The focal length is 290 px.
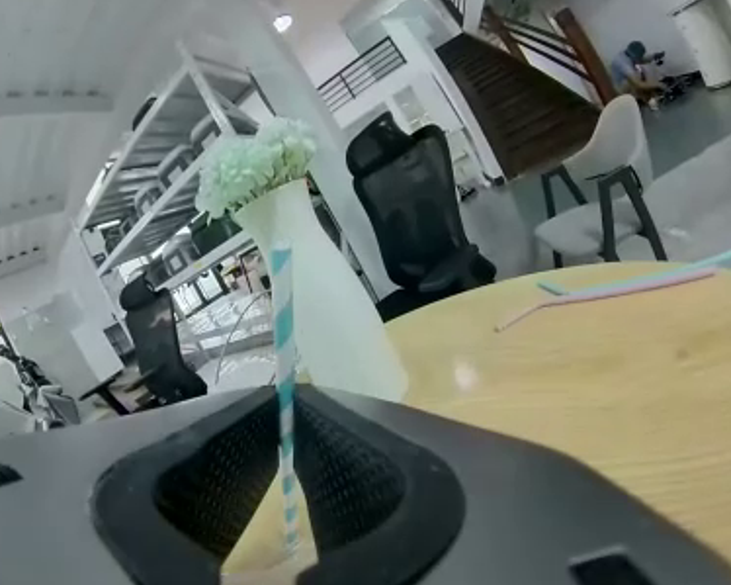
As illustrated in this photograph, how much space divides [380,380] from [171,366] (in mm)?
1466

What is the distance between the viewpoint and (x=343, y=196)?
1.530 metres

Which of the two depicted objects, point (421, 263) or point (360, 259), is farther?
point (360, 259)

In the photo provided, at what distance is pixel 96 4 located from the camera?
0.804 m

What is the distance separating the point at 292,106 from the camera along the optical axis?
1.374 m

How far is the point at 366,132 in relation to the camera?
3.638 ft

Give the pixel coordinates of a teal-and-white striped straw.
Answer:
(288, 366)

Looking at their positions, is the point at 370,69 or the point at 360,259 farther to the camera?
the point at 370,69

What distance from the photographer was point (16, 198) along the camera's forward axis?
1.737m

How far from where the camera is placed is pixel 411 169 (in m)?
1.093

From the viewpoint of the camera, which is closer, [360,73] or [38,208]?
[38,208]

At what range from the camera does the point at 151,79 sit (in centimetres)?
150.9

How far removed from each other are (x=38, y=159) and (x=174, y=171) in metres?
2.169

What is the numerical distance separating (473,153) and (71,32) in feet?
13.430

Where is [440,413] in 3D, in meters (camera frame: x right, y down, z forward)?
(0.068, 0.107, 0.264)

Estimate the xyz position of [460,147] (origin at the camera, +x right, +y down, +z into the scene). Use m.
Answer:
(1.237, -1.723, 3.420)

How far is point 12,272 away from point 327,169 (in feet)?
16.880

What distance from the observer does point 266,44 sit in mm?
1236
